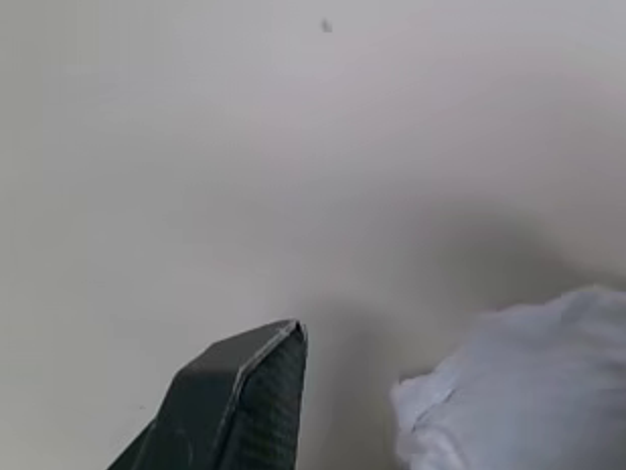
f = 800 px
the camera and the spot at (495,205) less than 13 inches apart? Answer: yes
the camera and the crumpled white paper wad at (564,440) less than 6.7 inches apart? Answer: yes
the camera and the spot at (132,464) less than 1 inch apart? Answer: no
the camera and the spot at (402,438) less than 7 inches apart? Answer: yes
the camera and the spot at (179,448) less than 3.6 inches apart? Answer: yes
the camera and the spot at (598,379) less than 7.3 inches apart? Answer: yes
